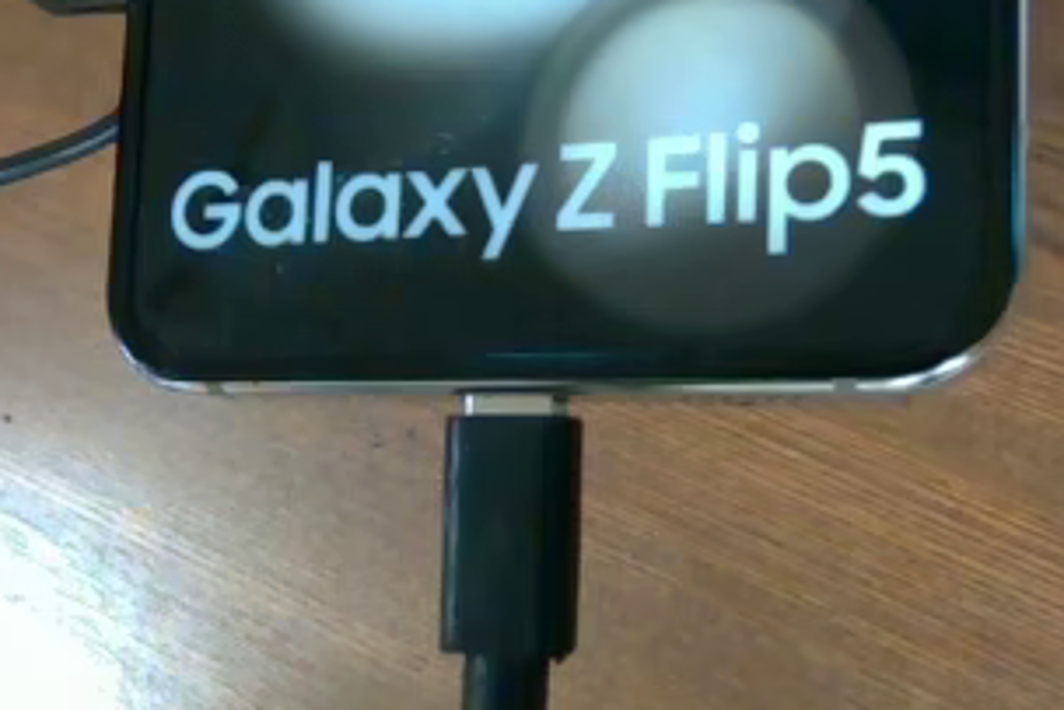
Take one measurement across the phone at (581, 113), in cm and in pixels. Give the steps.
Real size ≈ 7.2 cm
Edges: (124, 113), (1023, 113)
Size in pixels = 1023 - 124 = 899 px
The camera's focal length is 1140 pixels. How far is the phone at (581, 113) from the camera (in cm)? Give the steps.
Depth = focal length · real size / size in pixels = 1140 · 7.2 / 899 = 9.1 cm
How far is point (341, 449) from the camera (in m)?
0.355
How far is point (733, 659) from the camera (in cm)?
31.1
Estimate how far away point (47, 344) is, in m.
0.396
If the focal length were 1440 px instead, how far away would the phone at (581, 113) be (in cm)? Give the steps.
Depth = focal length · real size / size in pixels = 1440 · 7.2 / 899 = 11.5 cm
